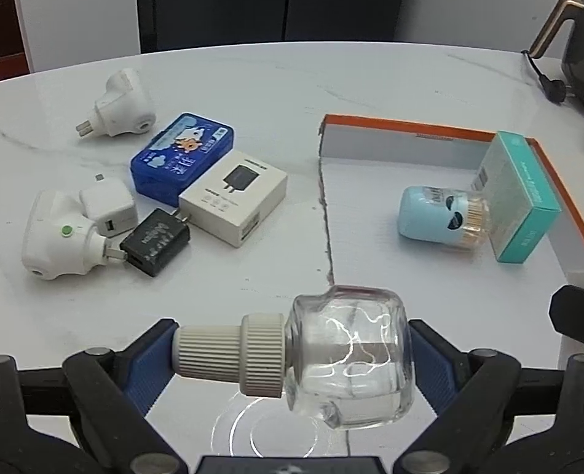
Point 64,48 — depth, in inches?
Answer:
It's about 45.0 inches away.
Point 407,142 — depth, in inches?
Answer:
It's about 16.9 inches away.
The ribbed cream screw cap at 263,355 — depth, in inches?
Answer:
It's about 5.1 inches away.
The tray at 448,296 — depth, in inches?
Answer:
It's about 13.7 inches away.
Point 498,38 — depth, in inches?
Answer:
It's about 42.9 inches away.
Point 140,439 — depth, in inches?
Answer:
It's about 2.6 inches away.
